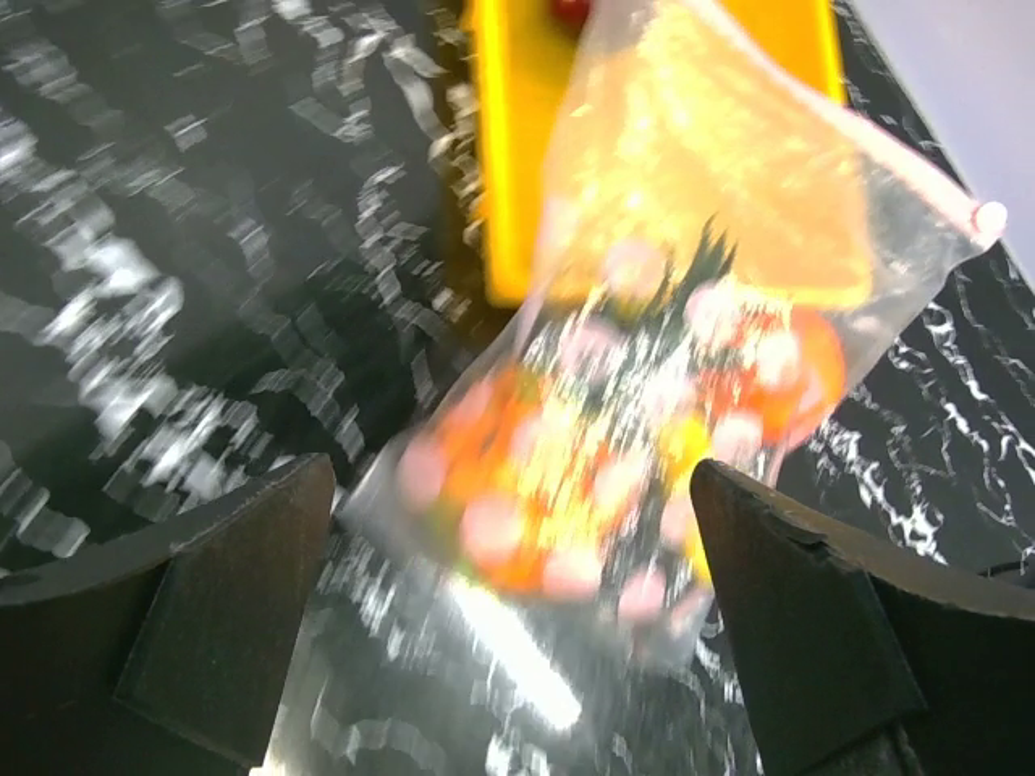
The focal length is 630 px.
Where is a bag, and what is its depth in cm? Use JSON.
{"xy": [741, 241], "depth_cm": 29.8}
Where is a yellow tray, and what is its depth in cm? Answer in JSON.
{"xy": [523, 52], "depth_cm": 40.8}
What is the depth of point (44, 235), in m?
0.31
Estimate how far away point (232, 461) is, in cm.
32.3
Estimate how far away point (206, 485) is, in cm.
31.8
